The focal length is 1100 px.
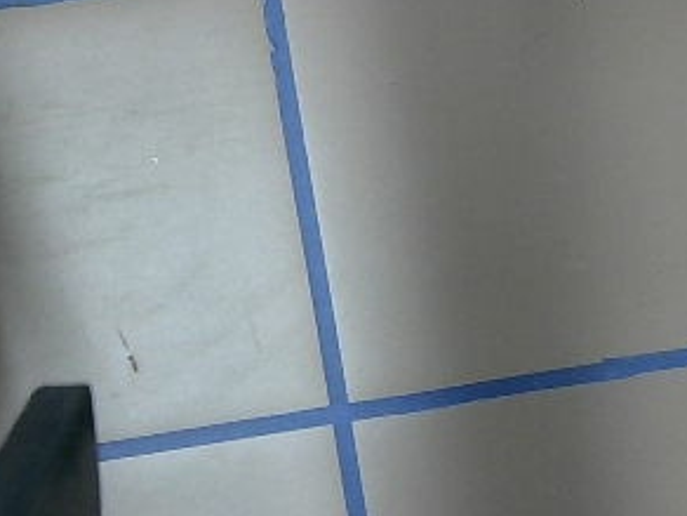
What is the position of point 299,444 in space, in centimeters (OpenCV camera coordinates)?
(-2.3, 9.5, 58.4)

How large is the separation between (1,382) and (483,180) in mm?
267

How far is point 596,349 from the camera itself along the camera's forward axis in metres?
0.570

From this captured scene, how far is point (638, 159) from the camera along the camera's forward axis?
1.789 feet

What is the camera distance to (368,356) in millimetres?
572

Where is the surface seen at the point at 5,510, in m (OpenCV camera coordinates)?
(-0.035, 0.026, 0.117)

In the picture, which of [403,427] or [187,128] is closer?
[187,128]

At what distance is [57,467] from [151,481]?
0.475 metres

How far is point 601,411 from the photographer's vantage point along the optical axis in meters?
0.578

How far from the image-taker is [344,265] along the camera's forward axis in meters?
0.560

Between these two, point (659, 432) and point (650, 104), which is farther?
point (659, 432)

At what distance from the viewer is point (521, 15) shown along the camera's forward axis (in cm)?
52.9

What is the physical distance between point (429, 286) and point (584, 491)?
137 mm

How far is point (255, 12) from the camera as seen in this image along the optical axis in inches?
20.83

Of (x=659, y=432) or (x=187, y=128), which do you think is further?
(x=659, y=432)

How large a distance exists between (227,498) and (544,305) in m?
0.193

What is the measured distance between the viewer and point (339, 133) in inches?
21.39

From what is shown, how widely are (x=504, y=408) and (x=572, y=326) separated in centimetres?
5.5

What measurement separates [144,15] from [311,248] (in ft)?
0.467

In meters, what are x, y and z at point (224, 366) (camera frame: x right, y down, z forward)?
(-0.061, 0.055, 0.574)

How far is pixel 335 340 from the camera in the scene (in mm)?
570
